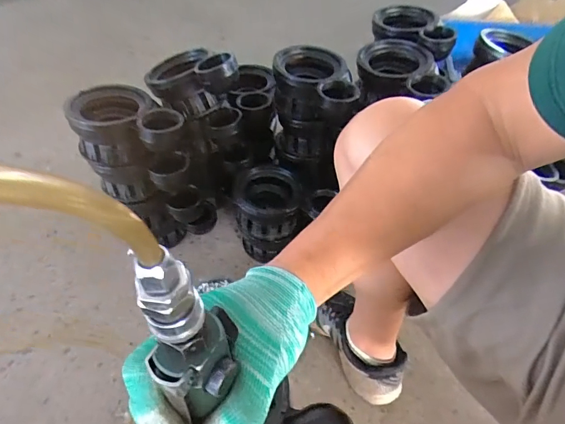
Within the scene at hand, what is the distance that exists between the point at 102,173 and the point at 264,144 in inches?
14.22

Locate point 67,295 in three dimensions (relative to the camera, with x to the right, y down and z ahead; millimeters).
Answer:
(-460, 179, 821)

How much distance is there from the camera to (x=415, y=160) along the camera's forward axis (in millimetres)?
316

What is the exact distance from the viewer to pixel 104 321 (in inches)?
30.80

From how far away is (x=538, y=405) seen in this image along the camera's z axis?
36.9 centimetres

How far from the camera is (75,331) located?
77.0 centimetres

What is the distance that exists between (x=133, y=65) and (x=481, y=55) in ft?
3.60

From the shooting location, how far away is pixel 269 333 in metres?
0.25

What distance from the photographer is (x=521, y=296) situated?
38.4 centimetres

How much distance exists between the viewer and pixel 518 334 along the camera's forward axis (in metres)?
0.39

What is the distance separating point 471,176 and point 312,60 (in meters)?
0.60

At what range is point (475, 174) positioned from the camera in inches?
12.62

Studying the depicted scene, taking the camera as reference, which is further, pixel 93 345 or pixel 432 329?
pixel 93 345

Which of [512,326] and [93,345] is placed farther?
[93,345]

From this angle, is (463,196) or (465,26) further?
(465,26)

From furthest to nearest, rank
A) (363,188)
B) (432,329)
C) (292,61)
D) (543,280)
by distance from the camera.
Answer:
(292,61), (432,329), (543,280), (363,188)

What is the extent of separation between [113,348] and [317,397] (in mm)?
395

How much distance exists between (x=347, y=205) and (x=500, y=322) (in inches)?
8.47

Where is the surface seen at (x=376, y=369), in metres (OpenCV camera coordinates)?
(0.154, 0.260, 0.654)

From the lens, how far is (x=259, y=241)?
824 millimetres

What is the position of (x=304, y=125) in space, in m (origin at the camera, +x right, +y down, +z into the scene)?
(0.043, -0.175, 0.796)

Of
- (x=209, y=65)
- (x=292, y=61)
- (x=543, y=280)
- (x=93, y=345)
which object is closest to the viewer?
(x=543, y=280)

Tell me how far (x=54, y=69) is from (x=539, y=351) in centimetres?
166.0
